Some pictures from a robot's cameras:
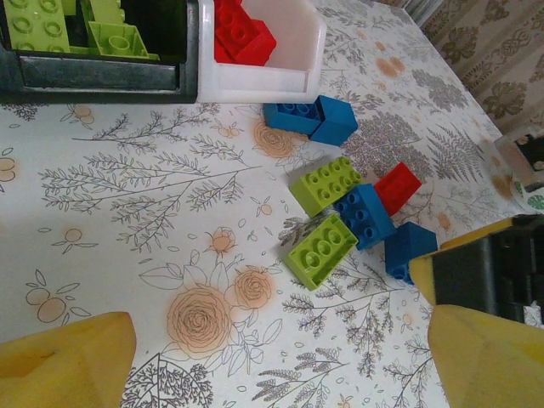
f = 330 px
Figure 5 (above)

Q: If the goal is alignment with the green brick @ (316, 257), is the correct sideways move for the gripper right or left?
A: right
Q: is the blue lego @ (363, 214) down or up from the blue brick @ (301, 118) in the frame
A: down
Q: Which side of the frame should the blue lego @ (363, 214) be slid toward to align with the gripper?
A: left
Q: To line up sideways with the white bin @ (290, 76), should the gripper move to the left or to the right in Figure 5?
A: right
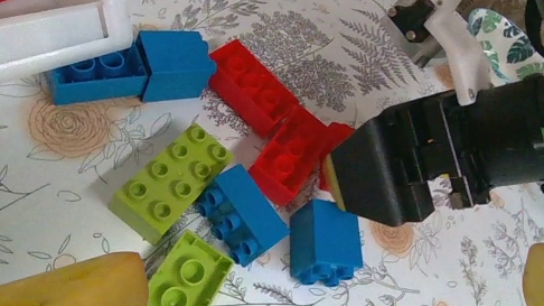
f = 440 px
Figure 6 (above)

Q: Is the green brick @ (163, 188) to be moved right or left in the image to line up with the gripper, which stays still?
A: right
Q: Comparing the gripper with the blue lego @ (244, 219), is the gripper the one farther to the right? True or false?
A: True
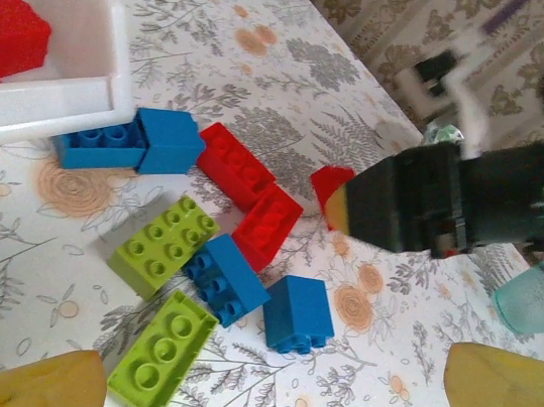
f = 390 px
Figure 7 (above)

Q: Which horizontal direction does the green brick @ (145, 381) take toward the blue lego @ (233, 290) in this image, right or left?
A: right
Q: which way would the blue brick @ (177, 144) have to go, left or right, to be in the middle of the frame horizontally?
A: right
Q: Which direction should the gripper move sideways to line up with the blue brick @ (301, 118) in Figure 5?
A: right
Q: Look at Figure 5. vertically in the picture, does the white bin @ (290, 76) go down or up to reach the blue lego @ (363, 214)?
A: down
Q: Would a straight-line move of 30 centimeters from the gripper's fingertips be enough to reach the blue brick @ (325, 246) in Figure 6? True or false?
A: True
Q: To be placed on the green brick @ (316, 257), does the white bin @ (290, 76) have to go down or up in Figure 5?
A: down
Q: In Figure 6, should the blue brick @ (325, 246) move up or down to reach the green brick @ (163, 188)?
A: up
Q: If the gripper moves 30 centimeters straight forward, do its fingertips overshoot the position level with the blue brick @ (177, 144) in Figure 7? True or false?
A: True
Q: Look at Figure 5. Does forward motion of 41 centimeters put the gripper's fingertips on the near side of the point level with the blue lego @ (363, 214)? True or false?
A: False
